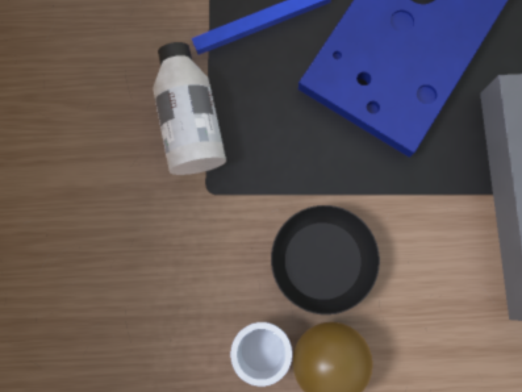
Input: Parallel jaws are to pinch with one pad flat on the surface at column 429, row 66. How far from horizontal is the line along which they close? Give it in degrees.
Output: 90
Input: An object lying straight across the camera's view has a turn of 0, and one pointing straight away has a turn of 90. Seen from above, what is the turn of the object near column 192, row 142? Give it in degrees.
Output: 77
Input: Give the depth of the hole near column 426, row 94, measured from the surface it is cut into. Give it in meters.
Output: 0.006
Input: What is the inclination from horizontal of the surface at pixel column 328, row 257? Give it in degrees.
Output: 0
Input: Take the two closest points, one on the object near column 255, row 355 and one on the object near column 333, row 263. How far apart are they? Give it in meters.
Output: 0.023
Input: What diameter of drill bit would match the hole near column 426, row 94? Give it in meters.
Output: 0.019
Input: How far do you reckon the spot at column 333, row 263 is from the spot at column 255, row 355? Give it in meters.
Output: 0.106
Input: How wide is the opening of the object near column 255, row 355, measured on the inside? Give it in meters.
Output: 0.040
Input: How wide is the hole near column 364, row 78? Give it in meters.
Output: 0.014
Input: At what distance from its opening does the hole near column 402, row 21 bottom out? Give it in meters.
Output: 0.004
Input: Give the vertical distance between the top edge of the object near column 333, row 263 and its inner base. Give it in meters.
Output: 0.024
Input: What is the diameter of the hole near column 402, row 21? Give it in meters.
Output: 0.023
